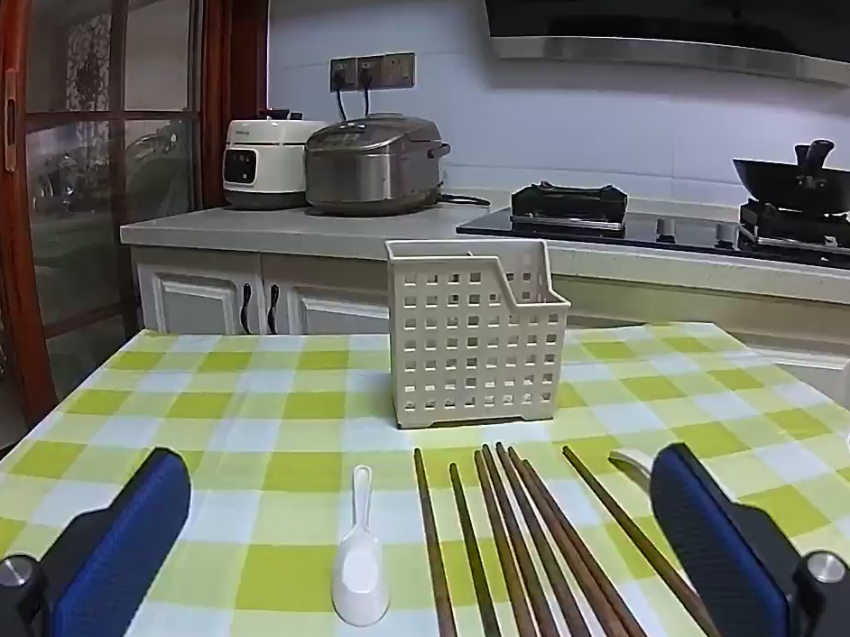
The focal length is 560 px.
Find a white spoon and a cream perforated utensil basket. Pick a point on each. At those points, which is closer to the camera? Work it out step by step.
White spoon: pixel (358, 569), depth ≈ 27.5 cm
Cream perforated utensil basket: pixel (474, 335), depth ≈ 45.0 cm
Depths: 27.5 < 45.0
Closer to the camera: white spoon
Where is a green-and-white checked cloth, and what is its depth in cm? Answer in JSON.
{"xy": [244, 416], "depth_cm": 48.1}
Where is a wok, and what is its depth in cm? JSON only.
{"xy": [805, 181], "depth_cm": 78.3}
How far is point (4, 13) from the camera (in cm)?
82.8
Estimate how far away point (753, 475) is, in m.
0.369
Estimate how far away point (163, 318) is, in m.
1.178
